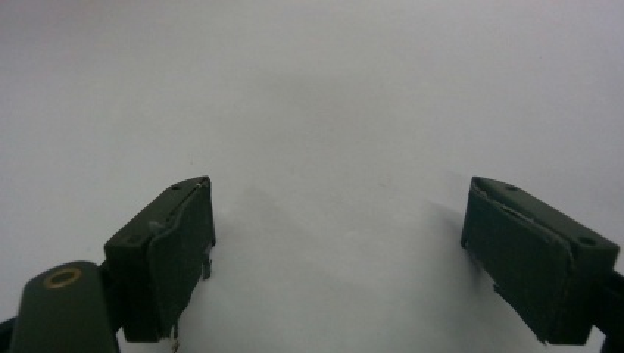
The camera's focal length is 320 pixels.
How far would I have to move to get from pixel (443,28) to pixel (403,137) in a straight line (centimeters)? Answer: 7.0 centimeters
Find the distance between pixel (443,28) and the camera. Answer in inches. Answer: 6.1 inches
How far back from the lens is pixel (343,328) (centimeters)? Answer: 9.6 centimeters
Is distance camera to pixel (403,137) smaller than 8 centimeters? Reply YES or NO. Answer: NO
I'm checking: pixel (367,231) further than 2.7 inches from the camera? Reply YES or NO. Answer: YES
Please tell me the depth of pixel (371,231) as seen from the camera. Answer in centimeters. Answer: 10.9 centimeters
